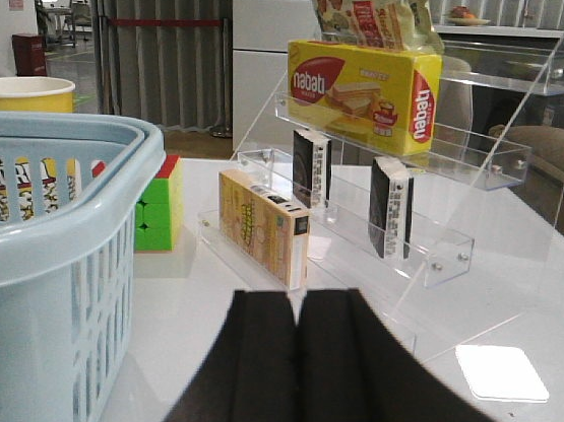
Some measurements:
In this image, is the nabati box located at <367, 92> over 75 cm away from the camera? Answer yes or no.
No.
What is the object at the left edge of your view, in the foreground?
It is a light blue plastic basket.
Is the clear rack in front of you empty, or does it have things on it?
The clear rack has several packages on it.
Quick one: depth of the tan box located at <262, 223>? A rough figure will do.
Somewhere near 52 cm.
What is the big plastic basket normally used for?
Holding or carrying items
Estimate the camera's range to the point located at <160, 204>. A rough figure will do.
56 cm, roughly.
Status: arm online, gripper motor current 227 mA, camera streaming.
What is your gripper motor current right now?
227 mA
